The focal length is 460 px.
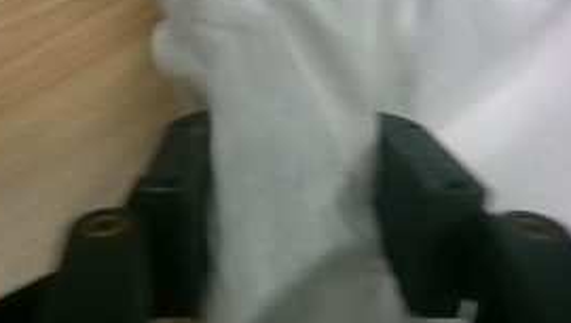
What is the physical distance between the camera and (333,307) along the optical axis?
0.095 metres

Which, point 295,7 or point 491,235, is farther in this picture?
point 295,7

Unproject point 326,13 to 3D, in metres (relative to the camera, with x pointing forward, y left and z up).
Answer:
(0.114, -0.010, 0.037)

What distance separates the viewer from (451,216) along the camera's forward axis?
2.98 inches

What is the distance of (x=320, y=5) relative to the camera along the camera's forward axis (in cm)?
11.4

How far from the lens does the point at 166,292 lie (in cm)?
7.7

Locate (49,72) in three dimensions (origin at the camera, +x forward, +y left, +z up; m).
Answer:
(0.114, 0.062, 0.023)

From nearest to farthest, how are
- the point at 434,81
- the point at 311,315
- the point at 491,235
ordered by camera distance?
the point at 491,235 < the point at 311,315 < the point at 434,81

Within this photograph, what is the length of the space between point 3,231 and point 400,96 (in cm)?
10.1

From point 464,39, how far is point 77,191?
0.112 meters

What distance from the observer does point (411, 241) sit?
0.272ft

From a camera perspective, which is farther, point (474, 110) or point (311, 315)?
point (474, 110)

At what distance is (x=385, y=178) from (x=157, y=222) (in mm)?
46

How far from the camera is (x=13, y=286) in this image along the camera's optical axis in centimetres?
9.6

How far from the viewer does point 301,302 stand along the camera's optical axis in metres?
0.093

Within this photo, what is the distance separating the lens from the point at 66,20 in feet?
0.396

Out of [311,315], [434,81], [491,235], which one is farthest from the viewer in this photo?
[434,81]

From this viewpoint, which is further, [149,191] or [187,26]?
[187,26]

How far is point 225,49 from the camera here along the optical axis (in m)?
0.105

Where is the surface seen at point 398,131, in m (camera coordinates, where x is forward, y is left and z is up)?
(0.096, -0.023, 0.006)

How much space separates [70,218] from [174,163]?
0.037 metres

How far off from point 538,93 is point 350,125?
0.072 m

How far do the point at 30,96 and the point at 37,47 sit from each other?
0.049ft
